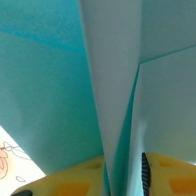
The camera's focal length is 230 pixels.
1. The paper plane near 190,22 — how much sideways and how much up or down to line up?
20 millimetres to the right, 55 millimetres up.
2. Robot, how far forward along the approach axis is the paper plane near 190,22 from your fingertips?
9 millimetres.
